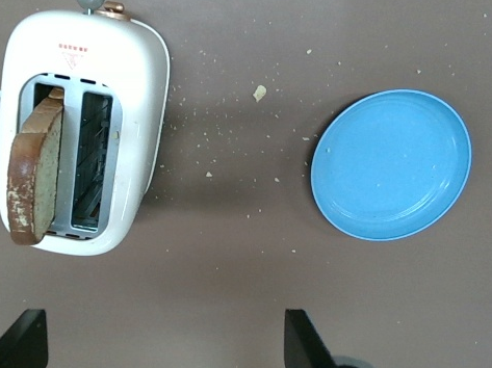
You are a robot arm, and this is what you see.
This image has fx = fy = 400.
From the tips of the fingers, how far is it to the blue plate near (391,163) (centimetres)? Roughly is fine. 45
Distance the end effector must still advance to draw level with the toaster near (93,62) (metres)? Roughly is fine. 0.18
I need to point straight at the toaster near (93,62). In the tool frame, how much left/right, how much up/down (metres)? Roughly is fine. 0.07 left, 0.13 up
